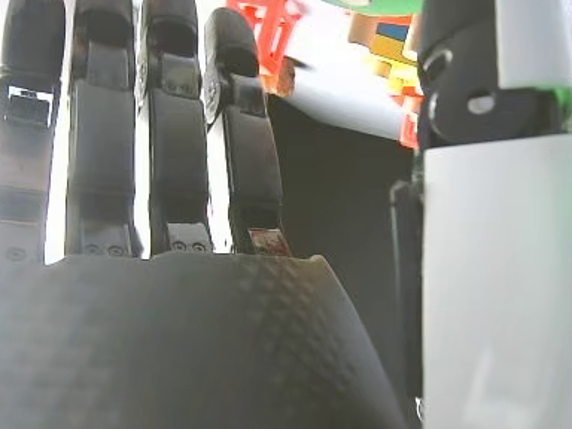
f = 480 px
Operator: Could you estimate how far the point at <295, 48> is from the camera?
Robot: 38.3 cm.
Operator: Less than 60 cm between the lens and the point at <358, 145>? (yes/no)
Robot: No.
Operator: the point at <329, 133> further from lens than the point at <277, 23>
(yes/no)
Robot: Yes.
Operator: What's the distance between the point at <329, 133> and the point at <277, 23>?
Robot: 47.0 cm.
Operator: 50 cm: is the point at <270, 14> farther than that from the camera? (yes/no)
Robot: No.
